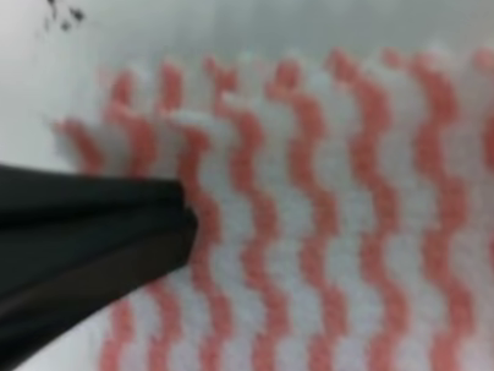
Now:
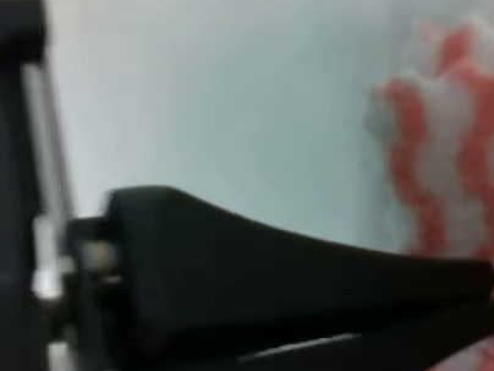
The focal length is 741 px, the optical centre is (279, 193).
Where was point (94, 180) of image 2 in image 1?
out of view
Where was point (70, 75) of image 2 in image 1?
out of view
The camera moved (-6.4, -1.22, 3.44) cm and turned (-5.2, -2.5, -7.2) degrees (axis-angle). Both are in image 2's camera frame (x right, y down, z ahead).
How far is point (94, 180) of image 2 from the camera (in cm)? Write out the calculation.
Match in image 1: out of view, so can't triangulate
Depth by eye ≈ 19.3 cm
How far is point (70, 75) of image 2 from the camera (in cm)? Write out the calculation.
Match in image 1: out of view, so can't triangulate
Depth by eye ≈ 19.3 cm
